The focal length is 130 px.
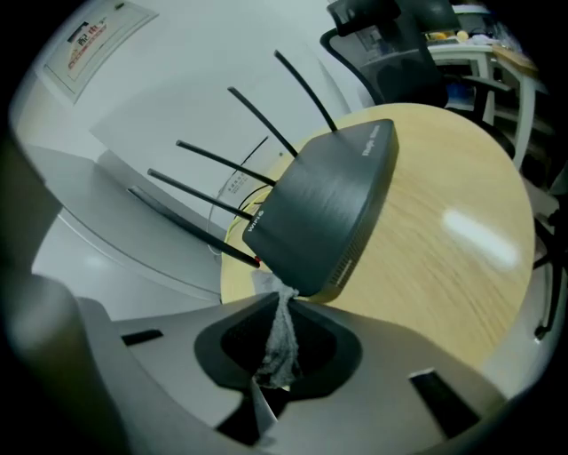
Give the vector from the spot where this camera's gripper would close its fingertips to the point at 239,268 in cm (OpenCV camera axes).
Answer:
(-8.4, 3.7, 15.5)

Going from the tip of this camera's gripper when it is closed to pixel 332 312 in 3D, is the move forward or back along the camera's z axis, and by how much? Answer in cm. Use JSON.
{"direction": "back", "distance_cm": 3.2}

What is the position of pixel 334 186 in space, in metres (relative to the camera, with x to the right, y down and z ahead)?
(0.055, -0.043, 0.138)

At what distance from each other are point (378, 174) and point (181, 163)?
555mm

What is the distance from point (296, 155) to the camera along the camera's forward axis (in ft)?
0.88

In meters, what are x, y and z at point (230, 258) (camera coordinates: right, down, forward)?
(-0.131, 0.081, 0.314)

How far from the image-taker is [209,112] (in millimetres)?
354

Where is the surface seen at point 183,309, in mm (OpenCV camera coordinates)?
(-230, 194, 235)

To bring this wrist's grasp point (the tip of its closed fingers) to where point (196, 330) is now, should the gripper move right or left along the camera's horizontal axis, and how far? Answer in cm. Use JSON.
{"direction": "left", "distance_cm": 2.9}

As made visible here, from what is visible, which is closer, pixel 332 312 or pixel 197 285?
pixel 332 312

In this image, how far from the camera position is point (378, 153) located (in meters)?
0.12

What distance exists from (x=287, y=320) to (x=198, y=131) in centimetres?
57.1

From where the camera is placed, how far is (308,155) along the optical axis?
0.715ft

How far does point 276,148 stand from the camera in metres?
0.47

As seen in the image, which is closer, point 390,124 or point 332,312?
point 332,312

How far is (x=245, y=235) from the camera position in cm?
21.5

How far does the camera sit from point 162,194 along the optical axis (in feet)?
1.28

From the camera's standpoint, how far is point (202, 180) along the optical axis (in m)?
0.44

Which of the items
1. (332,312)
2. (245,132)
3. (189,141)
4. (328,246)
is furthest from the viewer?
(245,132)

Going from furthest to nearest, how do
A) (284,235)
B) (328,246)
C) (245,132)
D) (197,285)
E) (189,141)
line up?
1. (245,132)
2. (189,141)
3. (197,285)
4. (284,235)
5. (328,246)

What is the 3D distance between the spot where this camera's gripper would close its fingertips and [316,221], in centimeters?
7.3

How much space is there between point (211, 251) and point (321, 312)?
68.3cm

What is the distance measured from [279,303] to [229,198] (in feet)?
1.59

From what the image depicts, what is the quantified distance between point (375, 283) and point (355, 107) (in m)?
0.95

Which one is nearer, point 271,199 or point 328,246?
point 328,246

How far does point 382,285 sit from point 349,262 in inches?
1.56

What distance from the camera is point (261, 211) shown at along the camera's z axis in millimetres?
224
